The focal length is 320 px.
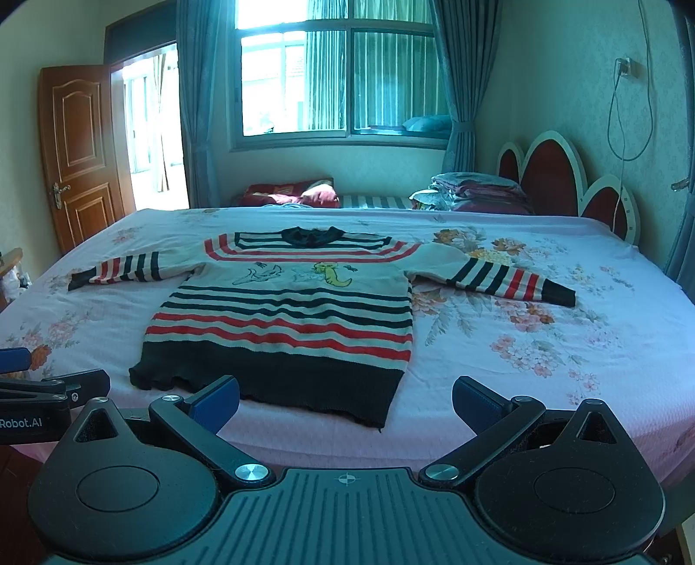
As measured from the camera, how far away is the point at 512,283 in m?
0.61

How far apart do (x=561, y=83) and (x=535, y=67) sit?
34.4 cm

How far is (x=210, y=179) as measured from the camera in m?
2.15

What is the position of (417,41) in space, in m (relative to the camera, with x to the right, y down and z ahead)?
(0.526, -1.945, 1.824)

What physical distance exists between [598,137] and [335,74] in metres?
1.82

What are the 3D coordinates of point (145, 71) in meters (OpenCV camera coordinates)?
(-2.729, -3.091, 2.912)

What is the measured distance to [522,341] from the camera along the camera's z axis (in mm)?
460

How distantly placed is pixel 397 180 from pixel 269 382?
86.37 inches

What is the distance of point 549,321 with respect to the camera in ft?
1.64

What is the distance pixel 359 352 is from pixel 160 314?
1.152ft

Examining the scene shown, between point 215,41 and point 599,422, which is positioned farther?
point 215,41

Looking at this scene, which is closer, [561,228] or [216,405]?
[216,405]

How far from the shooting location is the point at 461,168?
7.011 ft

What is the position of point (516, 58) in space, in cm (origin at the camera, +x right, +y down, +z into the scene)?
(122.5, -174.9, 162.1)

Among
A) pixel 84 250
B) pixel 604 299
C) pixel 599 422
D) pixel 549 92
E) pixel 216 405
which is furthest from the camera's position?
pixel 549 92

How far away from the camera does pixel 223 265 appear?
66.1cm

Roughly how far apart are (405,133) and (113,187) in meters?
2.50

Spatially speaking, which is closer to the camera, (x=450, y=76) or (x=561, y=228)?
(x=561, y=228)

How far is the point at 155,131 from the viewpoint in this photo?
3.34 metres

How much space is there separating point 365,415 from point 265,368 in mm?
148

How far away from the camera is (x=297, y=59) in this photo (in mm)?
1923

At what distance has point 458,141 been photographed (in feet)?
6.66

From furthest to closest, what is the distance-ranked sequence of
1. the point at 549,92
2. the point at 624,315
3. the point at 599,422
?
the point at 549,92 > the point at 624,315 > the point at 599,422
